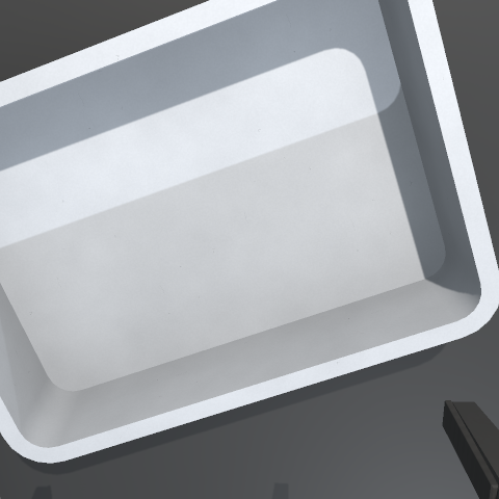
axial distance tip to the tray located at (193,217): 6.7 inches
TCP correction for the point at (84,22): Left: 2.3 inches, up: 2.9 inches
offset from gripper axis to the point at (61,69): Left: 2.3 inches, up: 2.3 inches
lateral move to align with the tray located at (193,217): Left: 0.6 inches
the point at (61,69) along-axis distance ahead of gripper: 4.9 inches
